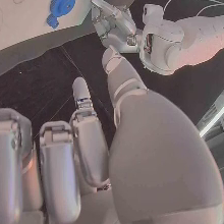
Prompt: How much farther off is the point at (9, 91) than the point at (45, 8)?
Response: 37.2 cm

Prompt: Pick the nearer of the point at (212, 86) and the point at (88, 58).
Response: the point at (88, 58)

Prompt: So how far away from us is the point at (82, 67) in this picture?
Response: 85.8 cm

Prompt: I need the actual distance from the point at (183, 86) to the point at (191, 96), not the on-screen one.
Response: 12.4 cm

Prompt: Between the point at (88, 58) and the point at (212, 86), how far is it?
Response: 115.7 cm

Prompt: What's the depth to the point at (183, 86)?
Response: 108.3 cm

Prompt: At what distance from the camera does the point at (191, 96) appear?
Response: 111.6 cm

